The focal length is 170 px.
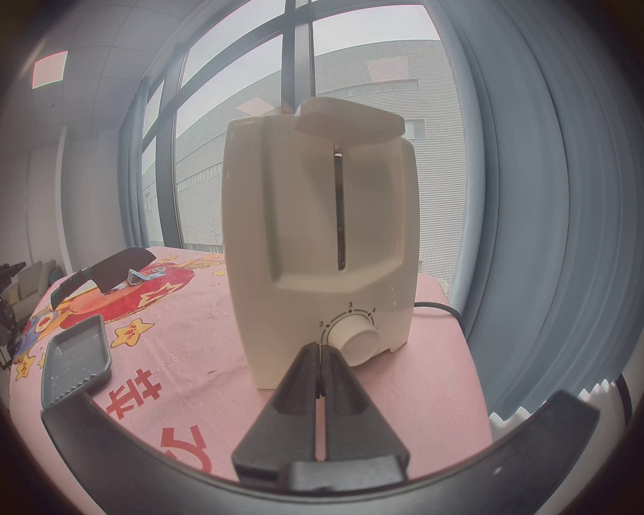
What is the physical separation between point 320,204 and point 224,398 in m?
0.137

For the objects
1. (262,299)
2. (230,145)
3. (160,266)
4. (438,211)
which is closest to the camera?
(230,145)

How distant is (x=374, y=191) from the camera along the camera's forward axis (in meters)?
0.093

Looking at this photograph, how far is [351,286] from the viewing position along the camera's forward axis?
9.5 centimetres

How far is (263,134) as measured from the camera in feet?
0.218

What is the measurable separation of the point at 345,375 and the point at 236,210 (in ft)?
0.283

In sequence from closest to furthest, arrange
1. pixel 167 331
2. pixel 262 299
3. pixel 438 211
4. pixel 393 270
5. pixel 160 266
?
pixel 262 299, pixel 393 270, pixel 167 331, pixel 160 266, pixel 438 211

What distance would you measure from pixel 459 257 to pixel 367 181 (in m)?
0.443

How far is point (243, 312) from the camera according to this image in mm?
81

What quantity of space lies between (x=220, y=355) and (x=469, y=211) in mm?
509

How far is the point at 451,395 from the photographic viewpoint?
77 mm

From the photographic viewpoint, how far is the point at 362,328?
8.9 cm

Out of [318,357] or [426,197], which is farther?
[426,197]

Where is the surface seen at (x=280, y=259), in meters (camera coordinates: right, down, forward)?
(-0.020, 0.001, 0.084)

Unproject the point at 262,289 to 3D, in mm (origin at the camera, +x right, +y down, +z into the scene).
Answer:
(-29, 16, 81)

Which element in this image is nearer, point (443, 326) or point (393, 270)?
point (393, 270)

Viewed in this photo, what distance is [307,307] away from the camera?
0.292ft

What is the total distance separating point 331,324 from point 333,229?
53 mm

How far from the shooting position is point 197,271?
0.338 m

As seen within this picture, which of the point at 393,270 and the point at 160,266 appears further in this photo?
the point at 160,266

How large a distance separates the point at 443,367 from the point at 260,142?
18.2 cm

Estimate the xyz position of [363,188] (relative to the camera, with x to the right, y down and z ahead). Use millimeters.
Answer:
(23, -38, 91)

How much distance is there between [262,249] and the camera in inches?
3.07
